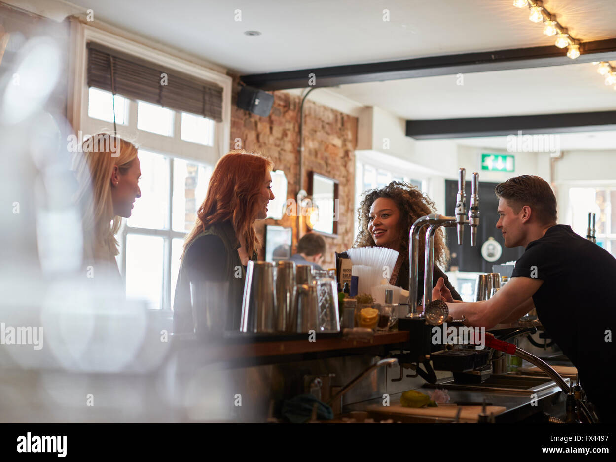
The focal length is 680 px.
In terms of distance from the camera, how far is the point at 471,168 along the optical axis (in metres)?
10.2

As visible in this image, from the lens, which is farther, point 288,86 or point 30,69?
point 288,86

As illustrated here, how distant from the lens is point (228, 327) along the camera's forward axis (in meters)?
2.09

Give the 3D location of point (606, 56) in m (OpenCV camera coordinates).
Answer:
(2.29, -1.33, 5.22)

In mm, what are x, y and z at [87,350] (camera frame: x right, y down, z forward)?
(-535, 289, 1659)

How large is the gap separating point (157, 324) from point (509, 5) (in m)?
3.74

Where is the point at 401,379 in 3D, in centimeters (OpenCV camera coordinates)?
(33, 53, 241)

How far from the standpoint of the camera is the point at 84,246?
2.11 meters

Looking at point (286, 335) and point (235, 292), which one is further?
point (235, 292)

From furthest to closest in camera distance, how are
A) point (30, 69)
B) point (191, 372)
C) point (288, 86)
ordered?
point (288, 86), point (30, 69), point (191, 372)

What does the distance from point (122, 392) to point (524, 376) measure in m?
2.13

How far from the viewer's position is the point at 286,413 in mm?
1785

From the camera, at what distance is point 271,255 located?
254 inches

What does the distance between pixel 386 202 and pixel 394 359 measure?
5.60ft

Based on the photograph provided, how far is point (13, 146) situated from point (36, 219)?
153 centimetres

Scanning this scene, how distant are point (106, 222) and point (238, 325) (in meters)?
0.58

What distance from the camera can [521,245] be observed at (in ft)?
9.32

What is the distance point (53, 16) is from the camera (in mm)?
4461

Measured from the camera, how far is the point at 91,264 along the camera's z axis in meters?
2.10

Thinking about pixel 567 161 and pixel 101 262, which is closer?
pixel 101 262

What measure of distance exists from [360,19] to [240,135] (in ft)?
6.10

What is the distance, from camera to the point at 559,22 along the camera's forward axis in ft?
15.6

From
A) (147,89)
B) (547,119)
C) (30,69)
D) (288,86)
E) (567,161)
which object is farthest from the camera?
(567,161)
